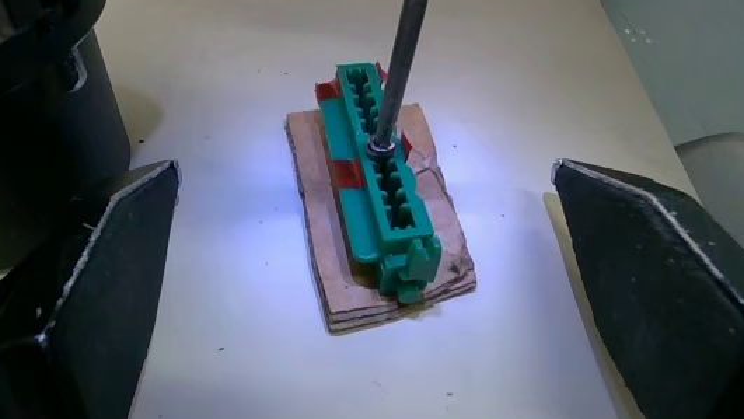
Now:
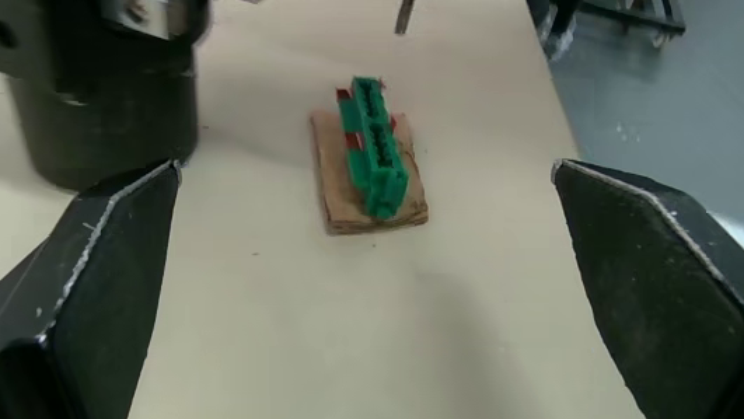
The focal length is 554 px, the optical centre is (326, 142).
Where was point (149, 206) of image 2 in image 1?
on the gripper
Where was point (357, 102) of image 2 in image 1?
[348, 107]
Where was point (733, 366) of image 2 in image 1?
on the gripper
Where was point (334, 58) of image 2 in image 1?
[313, 21]
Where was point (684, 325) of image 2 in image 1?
on the gripper
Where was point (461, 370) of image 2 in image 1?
out of view
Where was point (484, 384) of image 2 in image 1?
out of view
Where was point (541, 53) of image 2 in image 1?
out of view
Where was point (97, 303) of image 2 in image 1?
on the gripper
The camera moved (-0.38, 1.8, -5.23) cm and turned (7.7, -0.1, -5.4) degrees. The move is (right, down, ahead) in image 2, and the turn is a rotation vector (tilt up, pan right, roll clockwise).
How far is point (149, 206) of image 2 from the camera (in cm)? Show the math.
Same point in image 1: it moves with the camera, so can't triangulate
Depth by eye ≈ 8.4 cm
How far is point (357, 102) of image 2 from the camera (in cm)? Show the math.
Same point in image 1: (348, 107)
Lens distortion: small
Without the rotation = (348, 107) rotated by (-7.7, 0.1, 5.4) degrees = (349, 184)
Shift in y = 184 - 102 = 82 px
Pixels from centre = 184 - 142 = 42 px
Depth = (focal length × move down - pixels from centre × move ahead) / shift = (554 × 1.8 - 42 × (-5.23)) / 82 = (997.2 - (-219.66)) / 82 = 1216.86 / 82 = 14.8 cm
